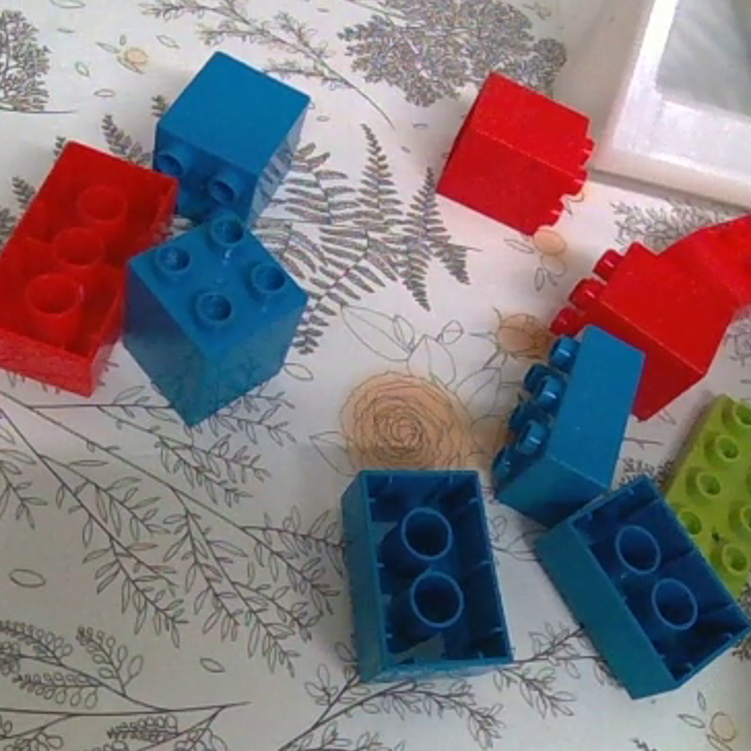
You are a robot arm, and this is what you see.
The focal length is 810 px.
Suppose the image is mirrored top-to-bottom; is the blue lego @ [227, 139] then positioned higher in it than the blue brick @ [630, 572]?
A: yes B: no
B
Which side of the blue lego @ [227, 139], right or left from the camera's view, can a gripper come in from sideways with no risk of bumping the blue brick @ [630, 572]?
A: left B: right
A
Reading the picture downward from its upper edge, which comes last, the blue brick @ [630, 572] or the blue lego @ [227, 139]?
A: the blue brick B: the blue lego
A
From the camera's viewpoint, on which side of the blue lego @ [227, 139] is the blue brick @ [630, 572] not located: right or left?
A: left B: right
A
